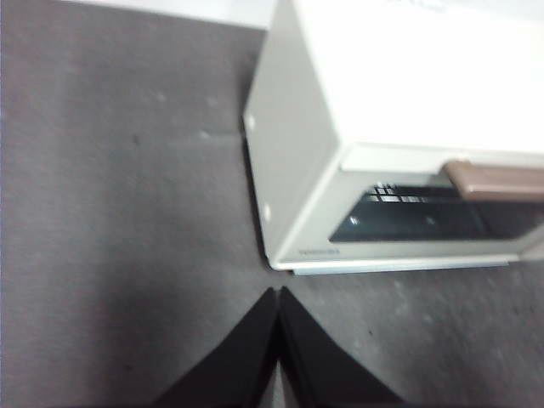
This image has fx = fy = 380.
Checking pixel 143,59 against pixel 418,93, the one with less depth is pixel 418,93.
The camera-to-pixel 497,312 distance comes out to forty-three centimetres.
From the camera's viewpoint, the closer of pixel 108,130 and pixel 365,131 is pixel 365,131.
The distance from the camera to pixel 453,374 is thirty-seven centimetres.
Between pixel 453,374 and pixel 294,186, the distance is twenty-five centimetres.
